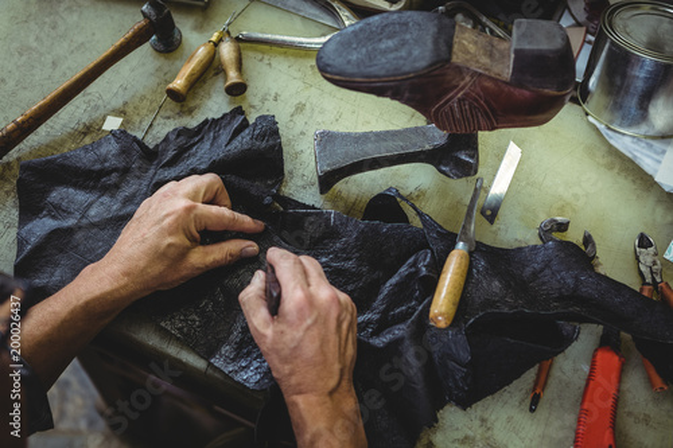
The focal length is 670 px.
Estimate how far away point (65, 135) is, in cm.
101.0
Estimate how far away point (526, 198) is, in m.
0.949
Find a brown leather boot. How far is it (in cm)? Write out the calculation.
Location: (454, 67)
Endpoints: (319, 51), (572, 84)
Size in the image = √((572 − 319)² + (84 − 51)²) = 255 px
Actual size ≈ 27.1 cm
Depth = focal length × actual size ÷ size in the image = 670 × 27.1 ÷ 255 = 71.2 cm
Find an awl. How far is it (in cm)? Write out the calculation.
Location: (455, 268)
Endpoints: (439, 327), (481, 178)
Size in the image = √((481 − 439)² + (327 − 178)²) = 155 px
Actual size ≈ 17.6 cm
Depth = focal length × actual size ÷ size in the image = 670 × 17.6 ÷ 155 = 76.1 cm
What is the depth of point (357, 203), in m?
0.951
